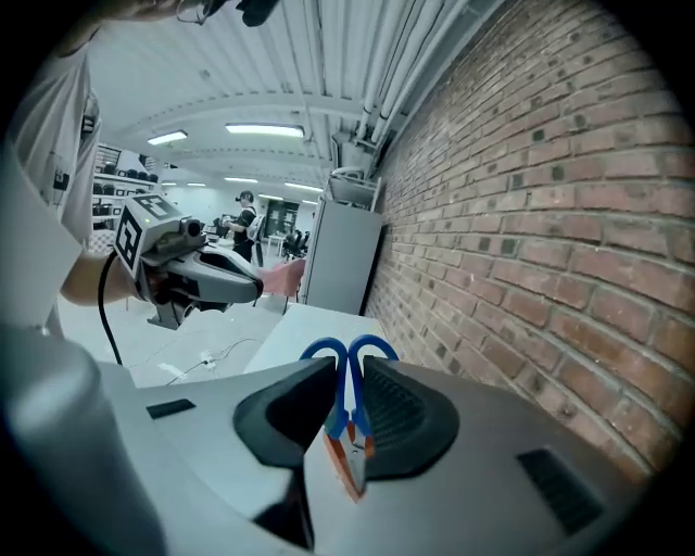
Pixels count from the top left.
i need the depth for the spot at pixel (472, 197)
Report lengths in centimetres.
Estimated at 43.5 centimetres.
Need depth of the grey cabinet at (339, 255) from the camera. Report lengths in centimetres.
That's 134.0 centimetres.
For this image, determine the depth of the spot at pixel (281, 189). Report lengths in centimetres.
Around 389.0 centimetres.
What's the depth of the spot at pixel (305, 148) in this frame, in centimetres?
About 277.6 centimetres from the camera.
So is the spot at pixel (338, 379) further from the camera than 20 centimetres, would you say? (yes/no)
No
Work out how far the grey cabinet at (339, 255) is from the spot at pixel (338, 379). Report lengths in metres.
About 1.265 metres, straight-line.
